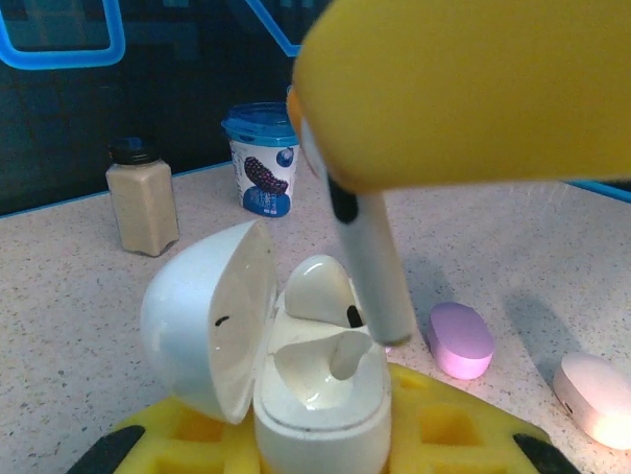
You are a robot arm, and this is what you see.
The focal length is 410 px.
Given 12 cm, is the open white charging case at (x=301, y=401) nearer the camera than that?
Yep.
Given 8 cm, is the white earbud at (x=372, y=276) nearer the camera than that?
Yep.
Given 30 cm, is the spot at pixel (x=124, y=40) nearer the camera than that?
Nope.
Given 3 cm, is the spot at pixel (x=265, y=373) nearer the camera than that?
Nope.
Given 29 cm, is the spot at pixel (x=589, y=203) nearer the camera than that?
Nope.
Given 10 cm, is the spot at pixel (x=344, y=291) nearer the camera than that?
Yep.
